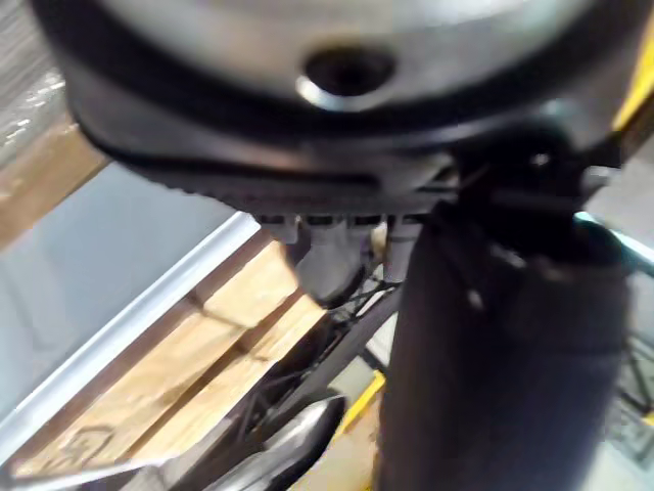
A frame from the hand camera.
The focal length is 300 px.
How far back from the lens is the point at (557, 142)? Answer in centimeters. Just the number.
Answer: 5
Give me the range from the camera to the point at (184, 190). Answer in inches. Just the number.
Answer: 2
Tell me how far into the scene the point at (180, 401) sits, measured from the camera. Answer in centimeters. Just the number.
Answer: 47
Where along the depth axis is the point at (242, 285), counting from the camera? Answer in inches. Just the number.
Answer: 16
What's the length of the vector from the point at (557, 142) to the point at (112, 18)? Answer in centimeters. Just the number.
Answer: 7
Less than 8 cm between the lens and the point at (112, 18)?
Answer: yes
